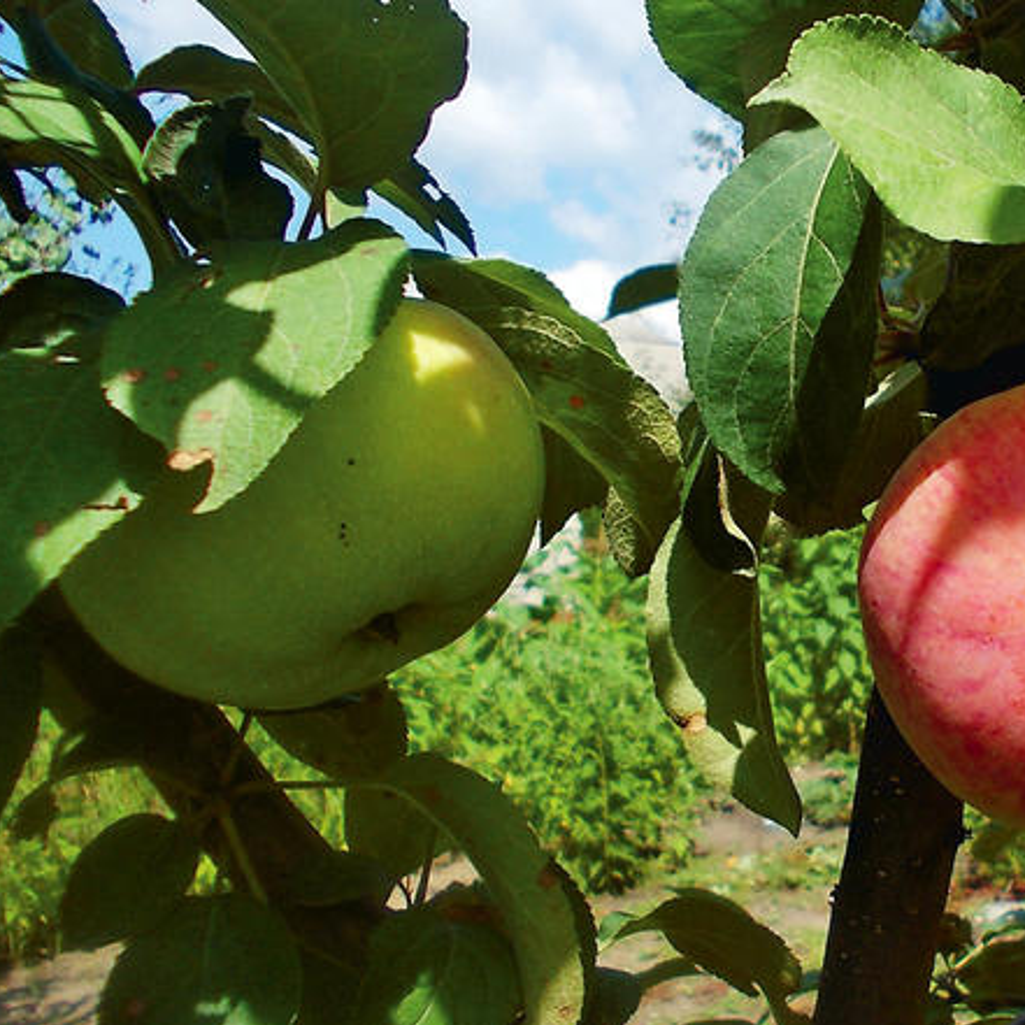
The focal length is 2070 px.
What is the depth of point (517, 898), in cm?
38.8
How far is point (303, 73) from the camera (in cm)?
36.5
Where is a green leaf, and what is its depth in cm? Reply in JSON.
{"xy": [930, 133], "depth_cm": 31.4}
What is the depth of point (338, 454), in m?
0.347
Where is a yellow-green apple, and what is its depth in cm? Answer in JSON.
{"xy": [331, 533], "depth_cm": 34.9}
